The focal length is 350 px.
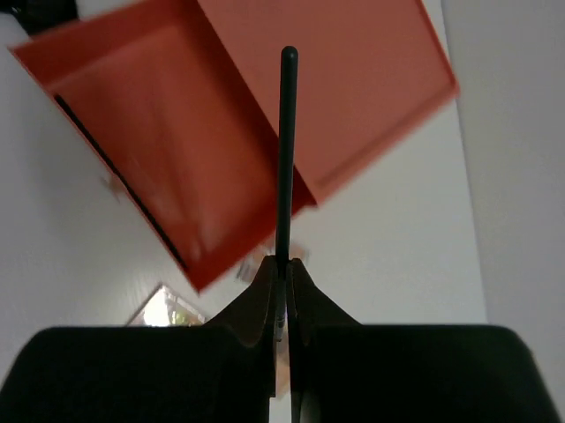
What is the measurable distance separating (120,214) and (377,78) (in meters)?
0.267

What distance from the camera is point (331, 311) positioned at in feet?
0.289

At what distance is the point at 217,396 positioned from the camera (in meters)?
0.033

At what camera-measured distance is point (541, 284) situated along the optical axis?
1.605ft

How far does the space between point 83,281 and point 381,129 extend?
301mm

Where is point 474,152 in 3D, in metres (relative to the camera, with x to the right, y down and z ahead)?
(0.291, -0.099, 0.540)

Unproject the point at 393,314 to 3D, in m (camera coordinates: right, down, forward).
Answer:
(0.145, 0.137, 0.482)

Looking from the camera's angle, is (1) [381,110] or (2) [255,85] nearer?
(2) [255,85]

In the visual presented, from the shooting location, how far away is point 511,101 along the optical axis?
47.6 centimetres

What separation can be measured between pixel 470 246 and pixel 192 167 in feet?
1.538

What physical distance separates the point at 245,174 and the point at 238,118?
50 millimetres

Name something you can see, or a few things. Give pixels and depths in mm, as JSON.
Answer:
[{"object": "orange box", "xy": [177, 150], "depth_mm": 285}]

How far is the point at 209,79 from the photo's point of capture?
0.296m

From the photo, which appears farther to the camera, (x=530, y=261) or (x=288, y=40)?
(x=530, y=261)

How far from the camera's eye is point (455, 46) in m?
0.532

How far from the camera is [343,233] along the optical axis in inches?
17.65

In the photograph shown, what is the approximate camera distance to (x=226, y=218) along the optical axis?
0.302 metres
